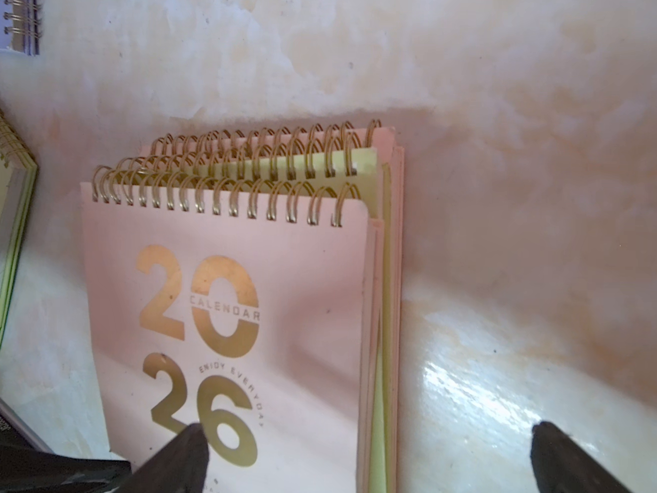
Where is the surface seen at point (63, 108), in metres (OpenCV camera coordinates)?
(-0.178, -0.087, 0.253)

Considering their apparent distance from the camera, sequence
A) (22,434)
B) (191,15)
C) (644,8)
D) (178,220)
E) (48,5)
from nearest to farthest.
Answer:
1. (644,8)
2. (178,220)
3. (191,15)
4. (48,5)
5. (22,434)

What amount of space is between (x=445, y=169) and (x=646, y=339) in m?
0.08

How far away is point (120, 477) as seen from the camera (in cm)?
20.4

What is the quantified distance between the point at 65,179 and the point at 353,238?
25.7cm

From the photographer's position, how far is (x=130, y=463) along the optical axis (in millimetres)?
206

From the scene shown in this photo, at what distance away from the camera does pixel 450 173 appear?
123 mm

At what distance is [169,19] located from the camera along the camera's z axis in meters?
0.19

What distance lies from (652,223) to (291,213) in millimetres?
112

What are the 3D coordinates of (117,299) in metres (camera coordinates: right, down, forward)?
(-0.095, 0.023, 0.165)

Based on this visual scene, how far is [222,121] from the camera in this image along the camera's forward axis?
0.586ft

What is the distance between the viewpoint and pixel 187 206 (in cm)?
13.3

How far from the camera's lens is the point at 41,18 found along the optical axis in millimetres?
254

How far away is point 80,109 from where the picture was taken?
0.24m

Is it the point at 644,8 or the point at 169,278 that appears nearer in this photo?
the point at 644,8

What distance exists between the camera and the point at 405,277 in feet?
0.45

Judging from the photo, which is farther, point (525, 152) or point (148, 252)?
point (148, 252)

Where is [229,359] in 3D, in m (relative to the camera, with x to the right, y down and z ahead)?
(-0.037, 0.040, 0.132)

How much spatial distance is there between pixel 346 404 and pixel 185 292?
7.6 centimetres

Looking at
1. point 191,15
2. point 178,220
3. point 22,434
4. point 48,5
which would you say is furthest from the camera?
point 22,434

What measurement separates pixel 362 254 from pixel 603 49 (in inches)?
3.73

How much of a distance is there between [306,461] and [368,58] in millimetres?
146

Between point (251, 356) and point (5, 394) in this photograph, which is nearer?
point (251, 356)
